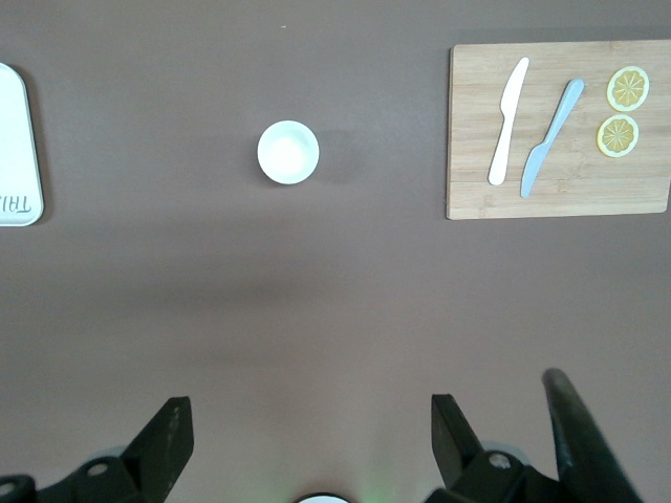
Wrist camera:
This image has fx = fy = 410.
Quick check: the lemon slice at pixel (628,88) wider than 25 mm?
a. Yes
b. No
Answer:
a
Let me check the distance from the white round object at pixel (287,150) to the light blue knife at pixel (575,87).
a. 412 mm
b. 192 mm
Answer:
a
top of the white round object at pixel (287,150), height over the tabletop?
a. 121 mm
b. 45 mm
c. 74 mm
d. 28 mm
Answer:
c
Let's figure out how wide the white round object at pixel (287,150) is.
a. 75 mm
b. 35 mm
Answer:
a
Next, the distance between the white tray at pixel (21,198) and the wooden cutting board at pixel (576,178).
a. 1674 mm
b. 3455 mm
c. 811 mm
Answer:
c
